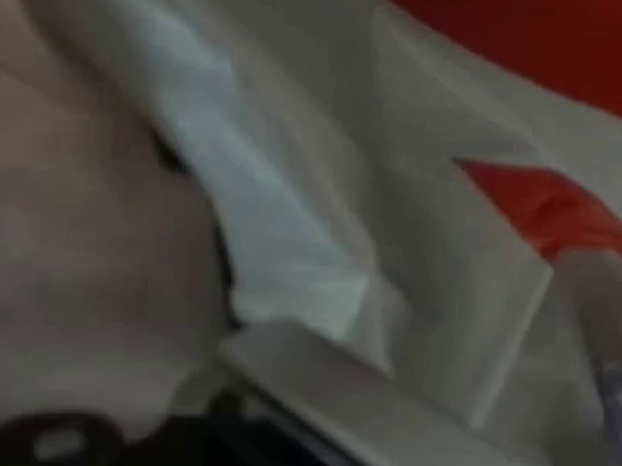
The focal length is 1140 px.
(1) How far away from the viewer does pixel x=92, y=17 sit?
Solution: 15.2cm
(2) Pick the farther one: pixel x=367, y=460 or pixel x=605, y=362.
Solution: Pixel x=605, y=362
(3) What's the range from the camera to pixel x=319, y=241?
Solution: 15.1cm
